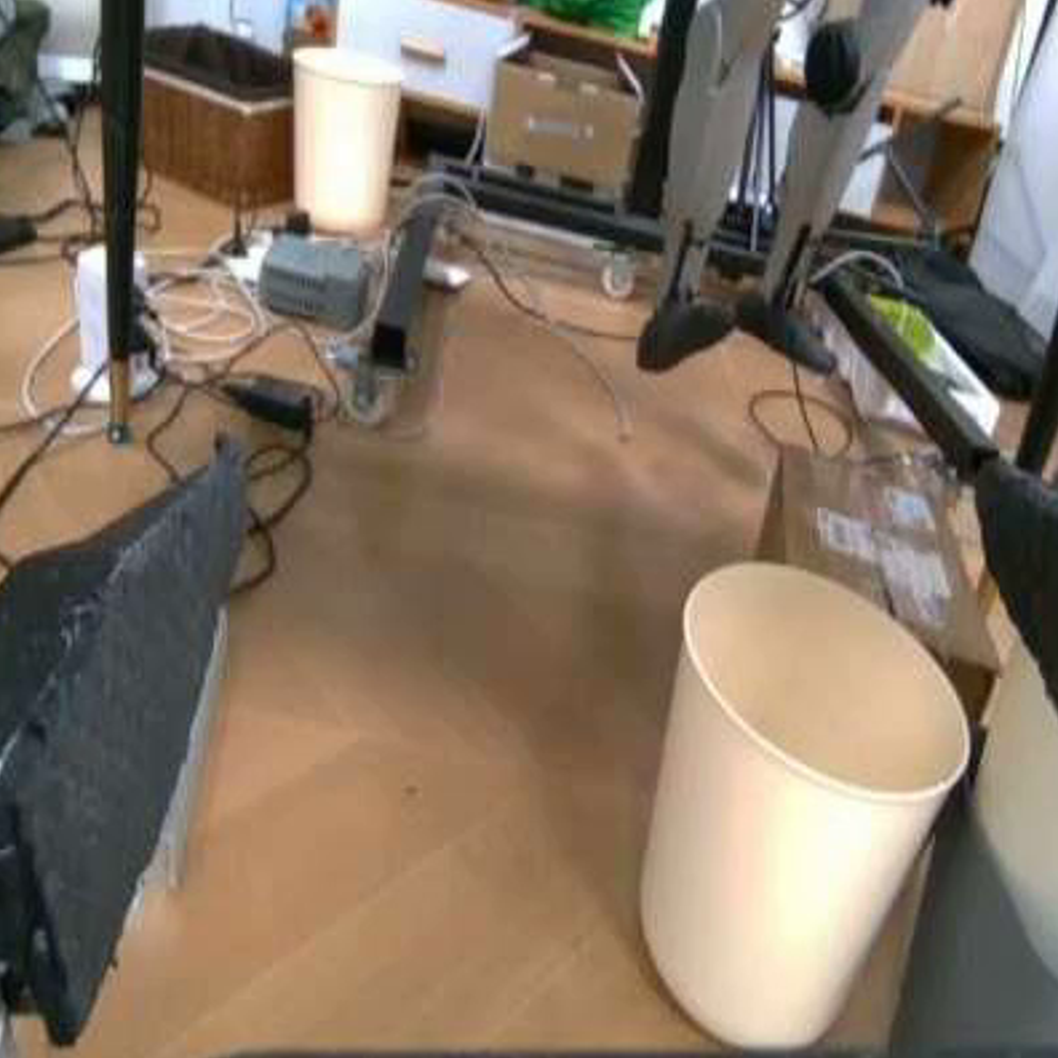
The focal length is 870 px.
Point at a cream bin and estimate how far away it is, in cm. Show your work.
Location: (797, 800)
Edges: (656, 788), (928, 832)
Apparent span = sqrt((928 - 656)^2 + (832 - 788)^2) = 276 px
Physical span ≈ 20.4 cm
Distance = focal length * physical span / apparent span = 870 * 20.4 / 276 = 64.3 cm
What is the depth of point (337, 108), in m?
1.84
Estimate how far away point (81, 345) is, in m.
1.37
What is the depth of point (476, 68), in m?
2.26
